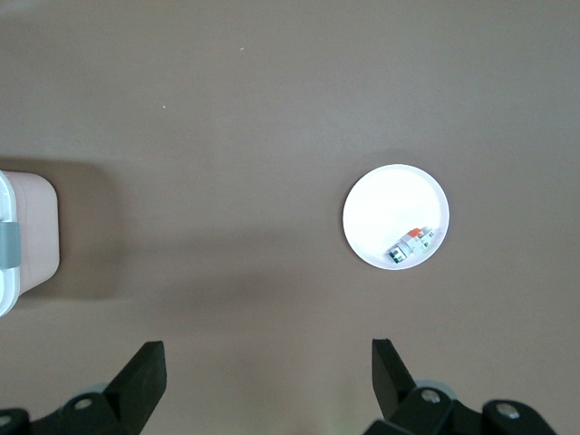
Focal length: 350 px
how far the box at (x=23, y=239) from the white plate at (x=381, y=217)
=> About 563 millimeters
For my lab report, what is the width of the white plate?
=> About 186 millimeters
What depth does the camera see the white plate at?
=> About 619 millimeters
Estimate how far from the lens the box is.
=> About 510 millimeters
